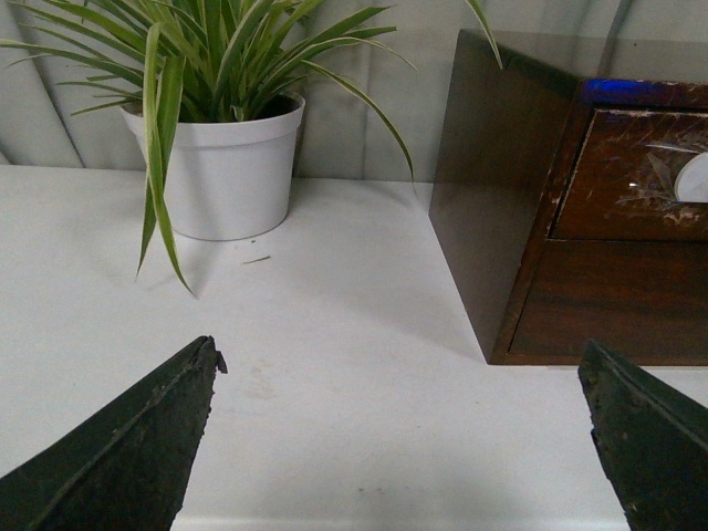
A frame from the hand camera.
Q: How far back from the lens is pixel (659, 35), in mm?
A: 492 mm
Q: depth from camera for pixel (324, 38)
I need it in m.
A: 0.405 m
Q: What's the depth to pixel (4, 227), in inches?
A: 18.4 in
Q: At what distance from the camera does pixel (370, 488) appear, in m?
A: 0.250 m
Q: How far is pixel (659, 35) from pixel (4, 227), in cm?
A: 75.0 cm
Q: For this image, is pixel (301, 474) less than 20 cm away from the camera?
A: no
